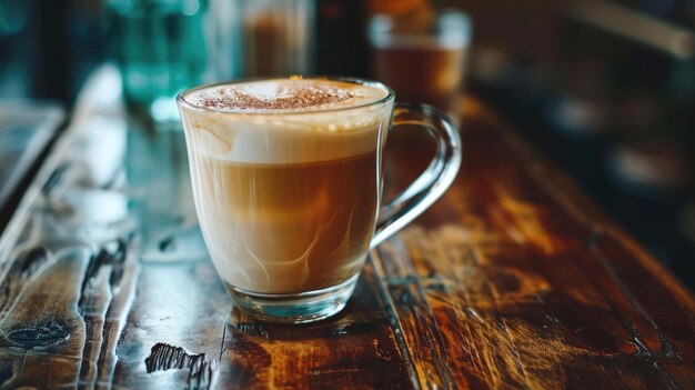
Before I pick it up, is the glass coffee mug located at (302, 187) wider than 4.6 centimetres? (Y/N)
Y
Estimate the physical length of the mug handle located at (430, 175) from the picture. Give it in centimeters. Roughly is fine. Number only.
7
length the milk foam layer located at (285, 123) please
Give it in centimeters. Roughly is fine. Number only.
8
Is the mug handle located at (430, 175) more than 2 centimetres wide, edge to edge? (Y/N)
Y
